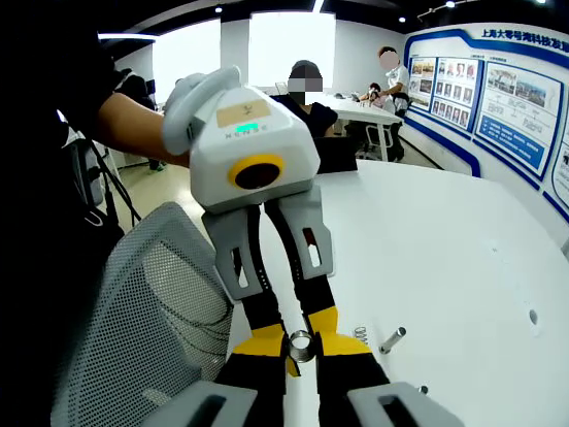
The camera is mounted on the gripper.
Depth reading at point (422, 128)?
That's 319.2cm.

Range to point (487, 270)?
The depth is 30.5cm.

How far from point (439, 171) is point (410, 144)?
Roughly 373.0cm in a straight line.

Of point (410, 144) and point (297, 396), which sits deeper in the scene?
It's point (410, 144).

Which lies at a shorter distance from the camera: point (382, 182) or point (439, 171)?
Looks like point (382, 182).

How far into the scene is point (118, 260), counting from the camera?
Around 18.3cm.

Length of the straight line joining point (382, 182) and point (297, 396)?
Roughly 60.3cm.

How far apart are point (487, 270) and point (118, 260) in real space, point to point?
About 63.5cm.

